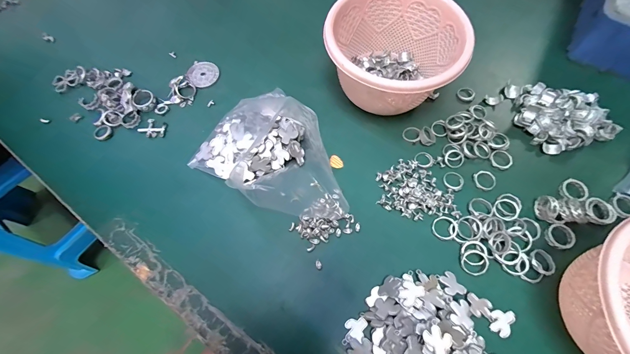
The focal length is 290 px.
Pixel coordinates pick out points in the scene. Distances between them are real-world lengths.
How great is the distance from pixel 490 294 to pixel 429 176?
128mm

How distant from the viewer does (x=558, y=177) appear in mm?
322

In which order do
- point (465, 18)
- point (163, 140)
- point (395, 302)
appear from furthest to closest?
1. point (163, 140)
2. point (465, 18)
3. point (395, 302)

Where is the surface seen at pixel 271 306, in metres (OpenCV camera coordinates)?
(-0.042, 0.124, 0.276)

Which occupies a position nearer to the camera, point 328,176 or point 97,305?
point 328,176

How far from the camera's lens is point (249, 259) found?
11.76 inches

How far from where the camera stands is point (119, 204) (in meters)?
0.325

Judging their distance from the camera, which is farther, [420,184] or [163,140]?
[163,140]

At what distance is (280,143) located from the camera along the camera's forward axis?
325 mm

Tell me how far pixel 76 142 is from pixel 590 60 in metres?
0.660

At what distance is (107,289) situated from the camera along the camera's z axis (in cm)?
92.3

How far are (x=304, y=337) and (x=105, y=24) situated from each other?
1.816 ft

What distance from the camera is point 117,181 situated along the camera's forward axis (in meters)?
0.337

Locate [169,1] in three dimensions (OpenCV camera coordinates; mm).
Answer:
(-264, -318, 521)

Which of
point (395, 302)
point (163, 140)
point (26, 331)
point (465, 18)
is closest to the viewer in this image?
point (395, 302)

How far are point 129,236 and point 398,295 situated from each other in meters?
0.278

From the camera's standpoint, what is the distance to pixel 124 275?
941 millimetres

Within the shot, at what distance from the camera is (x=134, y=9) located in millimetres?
499

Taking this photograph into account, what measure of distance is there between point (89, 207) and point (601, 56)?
25.23 inches

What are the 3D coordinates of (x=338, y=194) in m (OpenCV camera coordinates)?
(0.026, 0.019, 0.321)

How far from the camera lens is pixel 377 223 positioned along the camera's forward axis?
30.7 cm

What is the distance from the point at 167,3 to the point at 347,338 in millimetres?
605

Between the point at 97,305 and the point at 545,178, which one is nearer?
the point at 545,178
